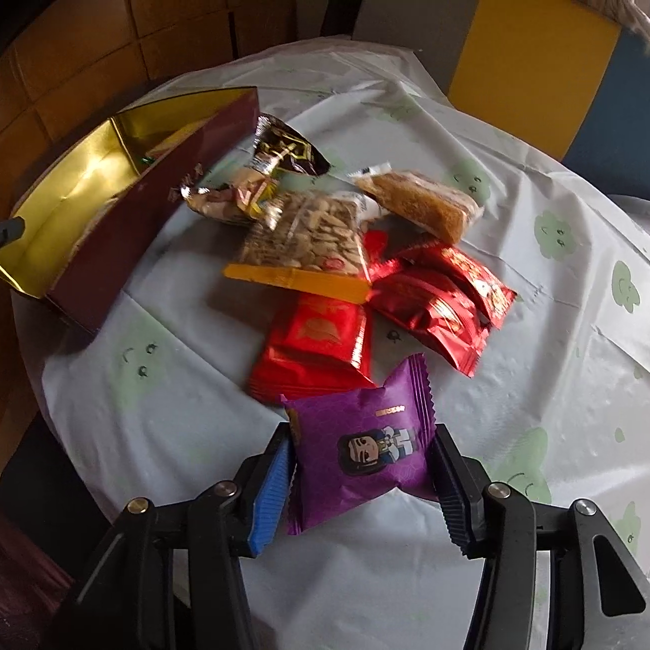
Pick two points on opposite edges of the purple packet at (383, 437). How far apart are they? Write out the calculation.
Real span ≈ 5.0 cm
Opposite edges: (297, 458), (434, 425)
Span in the image = sqrt((434 - 297)^2 + (458 - 425)^2) = 141 px
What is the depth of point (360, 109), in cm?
27.5
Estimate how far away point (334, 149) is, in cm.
23.4
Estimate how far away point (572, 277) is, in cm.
20.2
